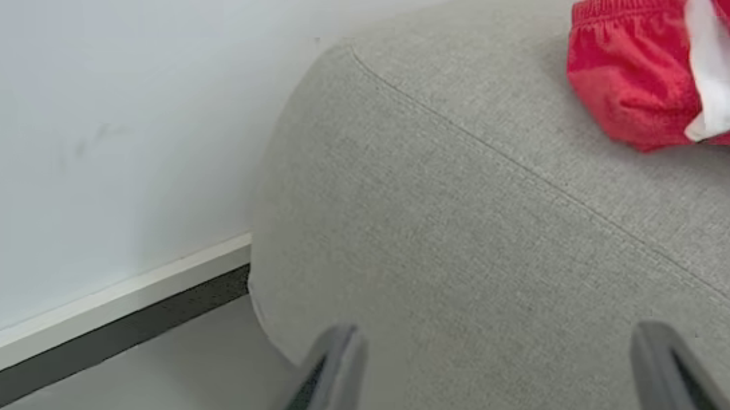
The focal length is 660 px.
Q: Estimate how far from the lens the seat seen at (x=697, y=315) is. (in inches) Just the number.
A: 11.0
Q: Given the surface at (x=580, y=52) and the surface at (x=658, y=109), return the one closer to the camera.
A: surface at (x=658, y=109)
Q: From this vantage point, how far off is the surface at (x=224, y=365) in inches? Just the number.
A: 24.2
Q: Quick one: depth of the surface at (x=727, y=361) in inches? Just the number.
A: 10.5
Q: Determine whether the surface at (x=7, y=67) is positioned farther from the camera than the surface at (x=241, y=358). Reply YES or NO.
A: NO.
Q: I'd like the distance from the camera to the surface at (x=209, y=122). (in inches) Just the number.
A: 22.0
